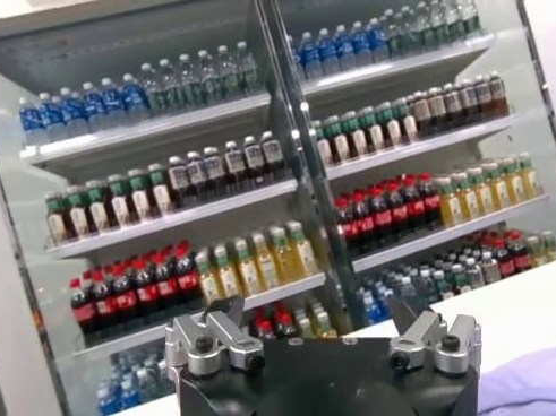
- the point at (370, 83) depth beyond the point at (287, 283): 0.21m.
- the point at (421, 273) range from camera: 1.43m.
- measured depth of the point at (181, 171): 1.37m.
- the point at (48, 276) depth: 1.28m.
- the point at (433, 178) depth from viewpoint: 1.56m.
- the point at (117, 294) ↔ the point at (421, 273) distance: 1.12m.
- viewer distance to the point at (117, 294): 1.30m.
